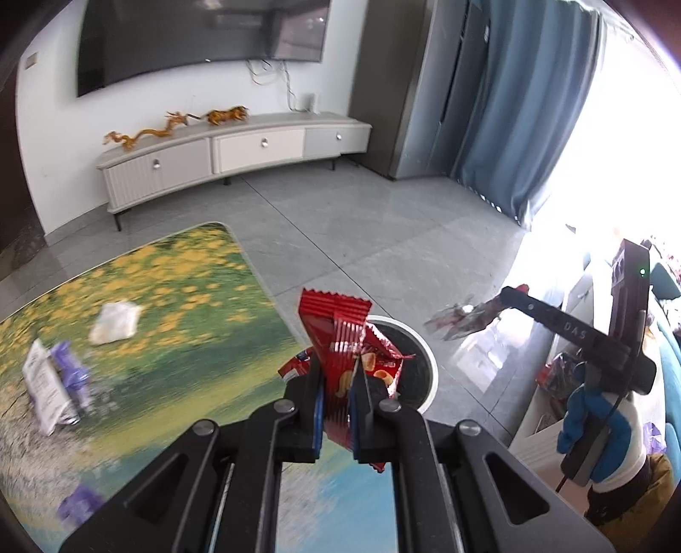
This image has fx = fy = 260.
For this image, determine the depth of pixel column 308, row 271.
Answer: 1.03 meters
Which has the lower depth value, pixel column 363, row 413 or pixel column 463, row 227?
Answer: pixel column 363, row 413
Work out which of pixel column 528, row 109 and pixel column 540, row 383 is closer to the camera.
Answer: pixel column 540, row 383
Can you tell how far pixel column 286, row 204 is from the camera?
Answer: 1.38 meters
Along the viewing direction, how far away is pixel column 229, row 183?
Answer: 1.50 meters
how far apart pixel column 363, row 413 and pixel column 229, row 183
Answer: 1.74 meters
